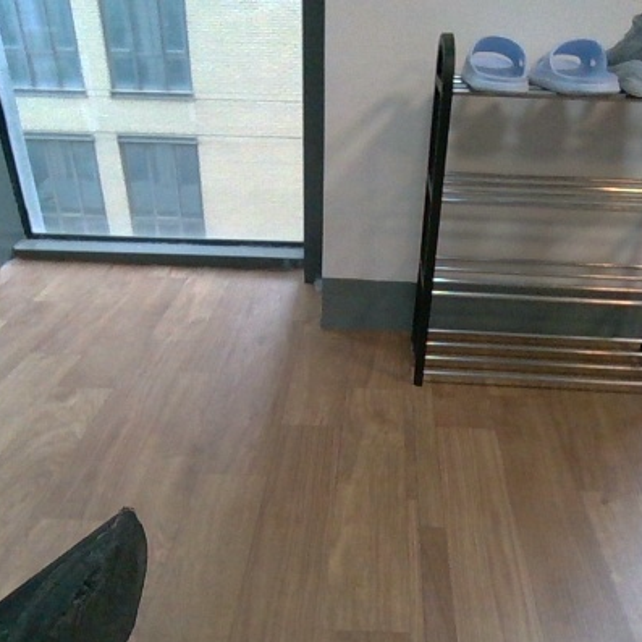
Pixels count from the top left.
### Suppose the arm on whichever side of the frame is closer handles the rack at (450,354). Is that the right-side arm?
yes

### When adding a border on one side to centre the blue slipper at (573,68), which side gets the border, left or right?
right

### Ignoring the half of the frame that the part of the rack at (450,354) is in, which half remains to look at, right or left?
left

